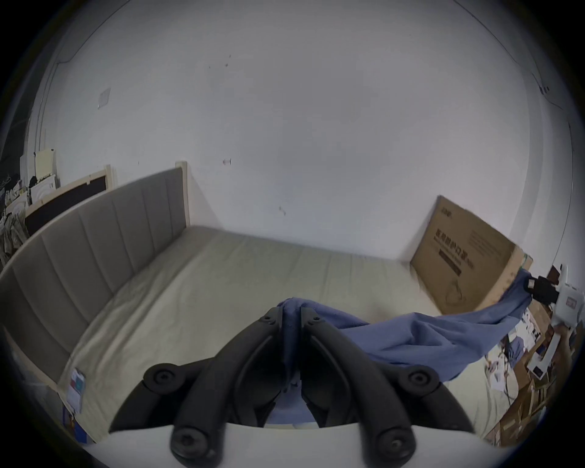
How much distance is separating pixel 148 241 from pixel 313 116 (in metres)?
0.960

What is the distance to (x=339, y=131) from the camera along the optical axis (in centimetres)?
72.1

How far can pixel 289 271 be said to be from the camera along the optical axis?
765 millimetres

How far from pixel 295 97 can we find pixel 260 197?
54.8cm

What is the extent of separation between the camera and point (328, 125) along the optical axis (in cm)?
71.2

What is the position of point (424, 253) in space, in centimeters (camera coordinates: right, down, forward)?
(84.2, 12.0, 89.3)

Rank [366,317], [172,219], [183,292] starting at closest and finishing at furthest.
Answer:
1. [183,292]
2. [366,317]
3. [172,219]

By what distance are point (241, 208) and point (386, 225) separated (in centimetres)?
85.2

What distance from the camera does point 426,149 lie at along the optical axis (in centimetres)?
69.3

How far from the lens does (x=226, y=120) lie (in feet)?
2.360

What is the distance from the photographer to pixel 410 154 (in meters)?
0.726

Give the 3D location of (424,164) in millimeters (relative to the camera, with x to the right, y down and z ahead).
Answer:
(740, -397, 734)

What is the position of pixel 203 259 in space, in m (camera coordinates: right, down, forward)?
(-0.409, 0.111, 0.719)

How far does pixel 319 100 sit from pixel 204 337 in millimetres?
1048

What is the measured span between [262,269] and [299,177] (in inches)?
18.96

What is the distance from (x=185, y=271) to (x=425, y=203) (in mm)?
1316

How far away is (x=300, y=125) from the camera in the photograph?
0.723 metres

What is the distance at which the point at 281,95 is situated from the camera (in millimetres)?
653

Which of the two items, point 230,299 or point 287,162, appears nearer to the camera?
point 230,299

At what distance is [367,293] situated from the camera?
705mm

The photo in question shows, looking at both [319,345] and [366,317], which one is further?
[366,317]

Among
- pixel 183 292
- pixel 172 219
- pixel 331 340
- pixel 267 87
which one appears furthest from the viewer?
pixel 172 219
